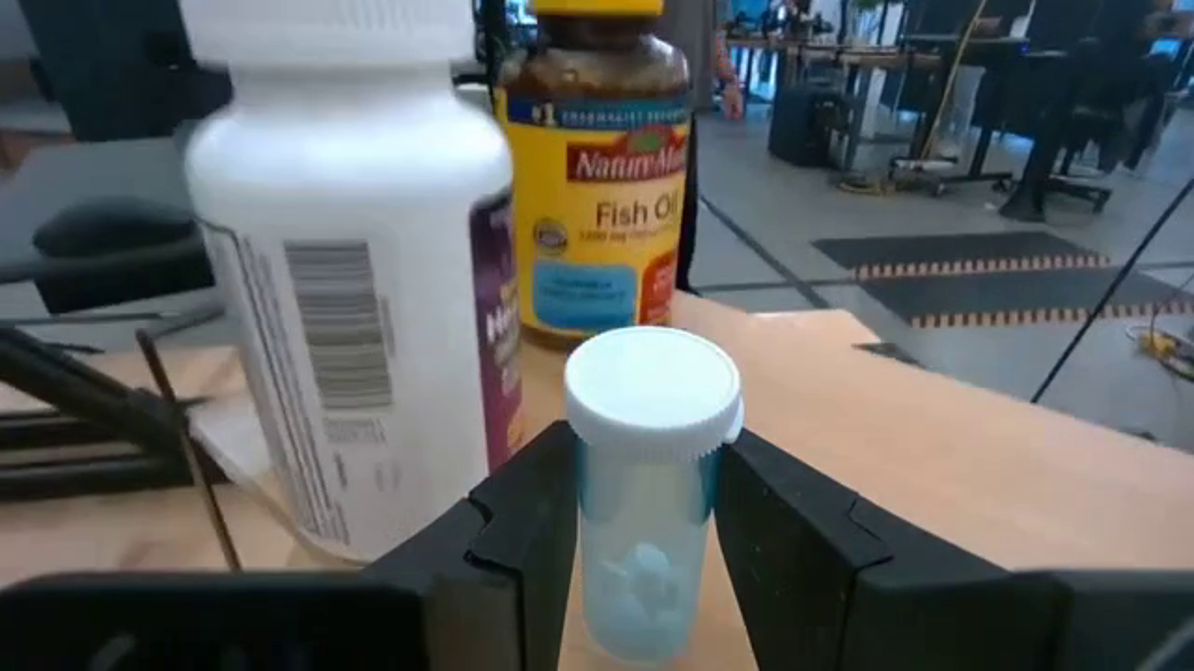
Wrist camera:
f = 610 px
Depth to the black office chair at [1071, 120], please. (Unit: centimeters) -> 343.7 centimetres
